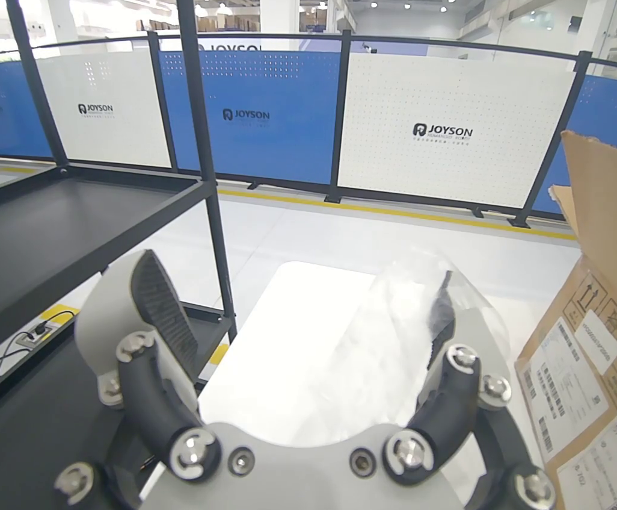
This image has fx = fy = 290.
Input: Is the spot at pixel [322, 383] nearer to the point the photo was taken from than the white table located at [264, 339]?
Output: yes
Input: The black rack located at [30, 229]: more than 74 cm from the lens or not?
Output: no
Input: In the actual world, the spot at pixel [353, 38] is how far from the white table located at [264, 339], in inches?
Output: around 86.4 in
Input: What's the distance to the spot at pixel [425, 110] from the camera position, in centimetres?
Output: around 202.5 cm
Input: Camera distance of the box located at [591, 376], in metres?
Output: around 0.222 m
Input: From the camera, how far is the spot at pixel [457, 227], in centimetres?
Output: around 213.6 cm
